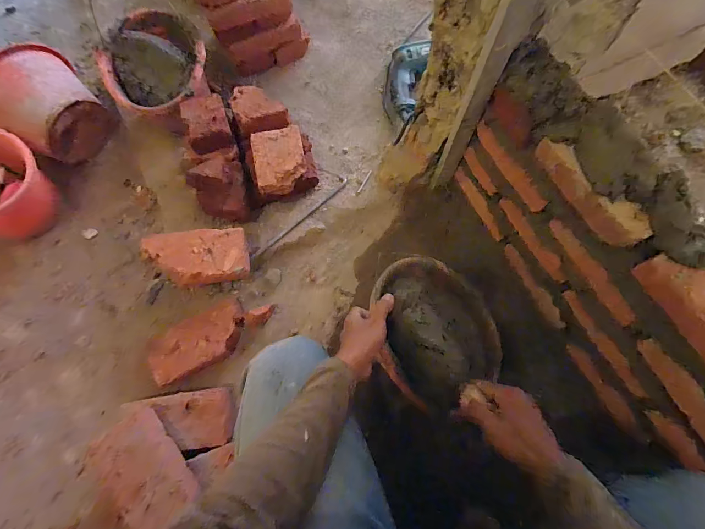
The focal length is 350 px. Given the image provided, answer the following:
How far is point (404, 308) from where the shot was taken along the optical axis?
1.792ft

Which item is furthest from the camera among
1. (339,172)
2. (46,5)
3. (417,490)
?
(46,5)

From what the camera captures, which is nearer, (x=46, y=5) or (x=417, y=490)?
(x=417, y=490)

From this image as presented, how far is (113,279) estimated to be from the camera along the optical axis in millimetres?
786

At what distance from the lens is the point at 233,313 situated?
71.5cm

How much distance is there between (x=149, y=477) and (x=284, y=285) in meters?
0.414

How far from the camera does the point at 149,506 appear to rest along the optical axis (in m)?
0.581

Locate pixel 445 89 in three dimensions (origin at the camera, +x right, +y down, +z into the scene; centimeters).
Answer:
(17.0, -32.0, 64.0)

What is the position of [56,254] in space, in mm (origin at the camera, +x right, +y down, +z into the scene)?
(-683, -24, 807)

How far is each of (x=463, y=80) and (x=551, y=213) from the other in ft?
0.862

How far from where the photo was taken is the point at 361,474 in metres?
0.449

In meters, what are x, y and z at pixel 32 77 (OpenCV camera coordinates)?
(-0.692, -0.404, 0.756)

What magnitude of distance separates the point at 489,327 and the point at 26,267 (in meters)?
0.999

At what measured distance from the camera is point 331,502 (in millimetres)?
418

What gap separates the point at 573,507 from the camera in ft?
1.192

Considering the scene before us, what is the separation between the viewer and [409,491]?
2.158ft

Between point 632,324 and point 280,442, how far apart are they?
527 mm

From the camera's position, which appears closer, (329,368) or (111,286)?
(329,368)

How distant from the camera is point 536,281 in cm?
68.6

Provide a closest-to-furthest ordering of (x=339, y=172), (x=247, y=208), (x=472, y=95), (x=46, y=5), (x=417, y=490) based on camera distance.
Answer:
(x=472, y=95)
(x=417, y=490)
(x=247, y=208)
(x=339, y=172)
(x=46, y=5)

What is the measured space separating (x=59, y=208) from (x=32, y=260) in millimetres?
131

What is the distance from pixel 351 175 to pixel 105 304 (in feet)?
2.066

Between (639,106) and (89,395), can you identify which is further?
(639,106)
